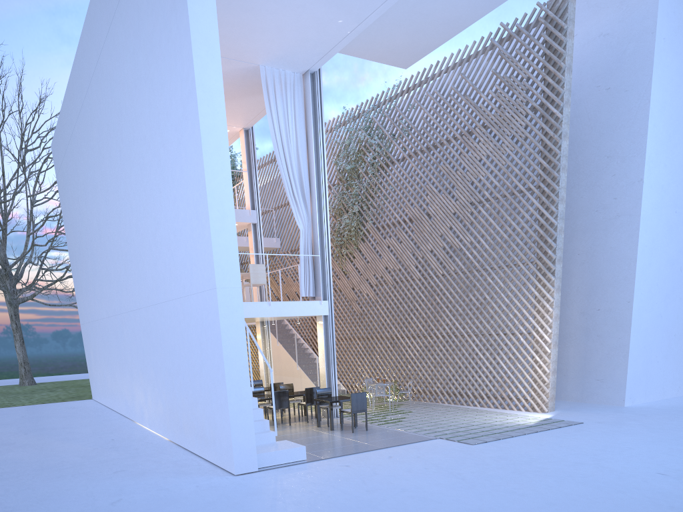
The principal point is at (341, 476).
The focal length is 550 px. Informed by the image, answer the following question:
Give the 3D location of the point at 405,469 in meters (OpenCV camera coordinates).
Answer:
(0.49, -0.05, 4.21)

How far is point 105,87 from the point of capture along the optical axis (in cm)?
559

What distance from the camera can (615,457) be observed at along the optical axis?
14.0 feet

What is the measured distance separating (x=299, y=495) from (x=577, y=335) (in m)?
5.05

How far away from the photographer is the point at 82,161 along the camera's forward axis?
730 centimetres

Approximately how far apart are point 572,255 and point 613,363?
1.47 metres

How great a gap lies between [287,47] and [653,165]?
4082mm

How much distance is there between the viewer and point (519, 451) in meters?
4.60

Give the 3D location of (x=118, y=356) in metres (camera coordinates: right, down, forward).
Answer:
(-3.07, -1.65, 7.54)

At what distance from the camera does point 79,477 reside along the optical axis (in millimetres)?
4467

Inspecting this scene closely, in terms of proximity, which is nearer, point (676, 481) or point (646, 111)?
point (676, 481)

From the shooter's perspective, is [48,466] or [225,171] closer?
[225,171]

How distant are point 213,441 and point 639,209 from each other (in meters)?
5.34

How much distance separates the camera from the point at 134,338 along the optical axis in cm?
648

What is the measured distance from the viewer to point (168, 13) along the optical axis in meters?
3.77

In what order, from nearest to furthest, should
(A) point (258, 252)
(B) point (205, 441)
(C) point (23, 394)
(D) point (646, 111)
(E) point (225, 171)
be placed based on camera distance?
1. (E) point (225, 171)
2. (B) point (205, 441)
3. (D) point (646, 111)
4. (A) point (258, 252)
5. (C) point (23, 394)

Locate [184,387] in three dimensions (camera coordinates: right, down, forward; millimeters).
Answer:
(-1441, -822, 5035)

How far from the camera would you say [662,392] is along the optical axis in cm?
700

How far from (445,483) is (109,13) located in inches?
207

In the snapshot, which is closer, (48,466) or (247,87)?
(48,466)

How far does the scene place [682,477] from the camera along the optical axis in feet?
12.0

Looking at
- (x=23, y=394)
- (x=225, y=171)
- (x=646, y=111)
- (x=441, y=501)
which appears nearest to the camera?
(x=441, y=501)

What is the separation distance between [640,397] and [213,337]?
534cm
